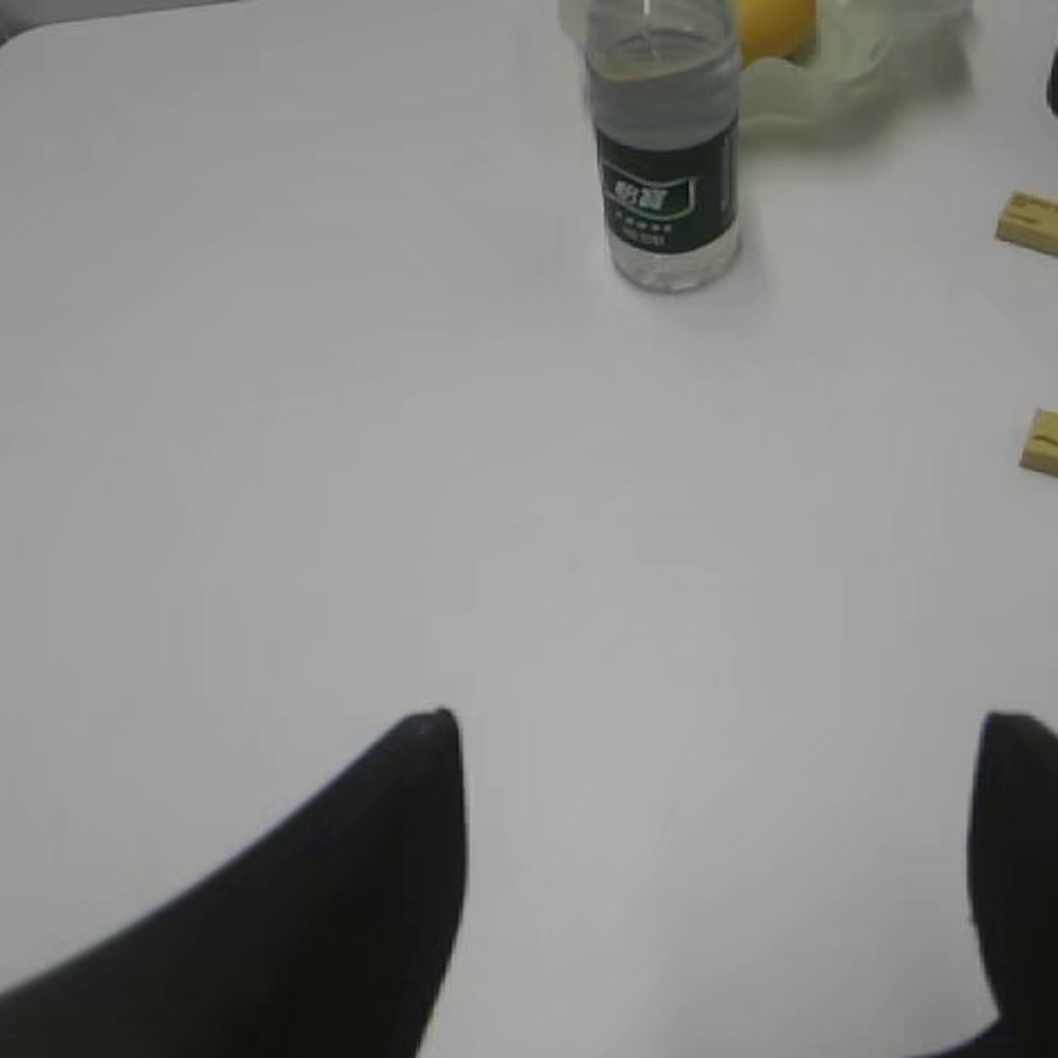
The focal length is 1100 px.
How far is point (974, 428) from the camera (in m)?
0.43
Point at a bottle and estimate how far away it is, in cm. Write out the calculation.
Position in the image: (660, 57)
Edge pixels: (598, 145), (737, 145)
Size in the image = 737 - 598 = 139 px
Physical size ≈ 5.5 cm
Depth = focal length × physical size / size in the image = 1100 × 5.5 / 139 = 43.5 cm
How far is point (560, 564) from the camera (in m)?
0.40
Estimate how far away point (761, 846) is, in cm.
33.8
